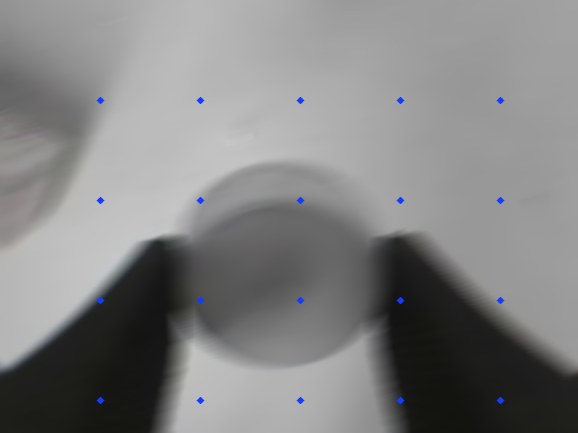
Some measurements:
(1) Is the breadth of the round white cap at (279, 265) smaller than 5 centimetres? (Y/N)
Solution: Y
